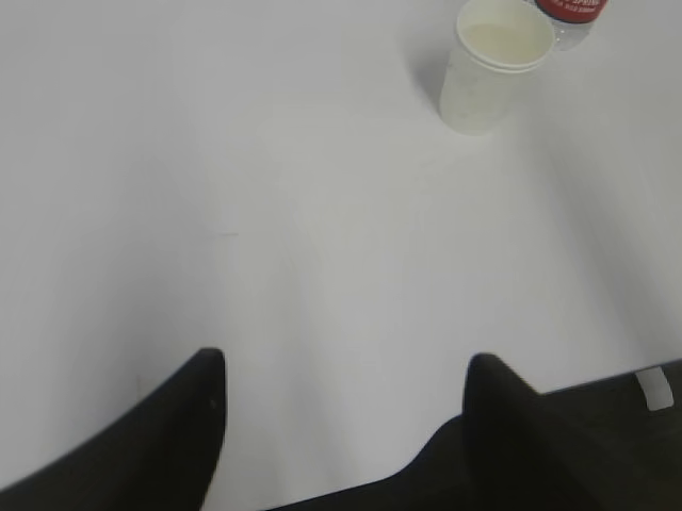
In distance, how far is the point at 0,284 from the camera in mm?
342

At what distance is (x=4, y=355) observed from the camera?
0.32 m

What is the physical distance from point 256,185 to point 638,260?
28.7 cm

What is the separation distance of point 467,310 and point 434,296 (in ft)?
0.08

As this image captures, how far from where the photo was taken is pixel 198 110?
422mm

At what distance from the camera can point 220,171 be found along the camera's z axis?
396 millimetres

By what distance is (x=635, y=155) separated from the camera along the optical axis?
43.4 cm

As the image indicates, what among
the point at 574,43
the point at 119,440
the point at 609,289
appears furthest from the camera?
the point at 574,43

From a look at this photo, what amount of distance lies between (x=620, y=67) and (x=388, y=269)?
1.003ft

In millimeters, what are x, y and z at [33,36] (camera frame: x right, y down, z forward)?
(-258, -169, 444)

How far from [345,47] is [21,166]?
277 mm

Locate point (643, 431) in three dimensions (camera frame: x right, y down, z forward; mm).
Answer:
(186, 120, 326)

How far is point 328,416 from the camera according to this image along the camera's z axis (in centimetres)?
31.8

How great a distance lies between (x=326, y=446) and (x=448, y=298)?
0.414 feet

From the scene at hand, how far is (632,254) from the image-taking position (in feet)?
1.27

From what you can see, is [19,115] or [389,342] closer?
[389,342]

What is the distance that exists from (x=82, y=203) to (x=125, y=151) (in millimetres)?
51

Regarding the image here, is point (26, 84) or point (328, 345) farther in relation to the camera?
point (26, 84)

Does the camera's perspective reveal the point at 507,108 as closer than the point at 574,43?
Yes

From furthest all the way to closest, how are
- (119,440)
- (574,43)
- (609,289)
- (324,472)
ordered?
(574,43), (609,289), (324,472), (119,440)

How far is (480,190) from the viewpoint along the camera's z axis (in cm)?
40.6

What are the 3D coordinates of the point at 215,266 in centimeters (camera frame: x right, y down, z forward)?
(-8.6, 2.0, 36.0)

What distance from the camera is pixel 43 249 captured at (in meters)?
0.36
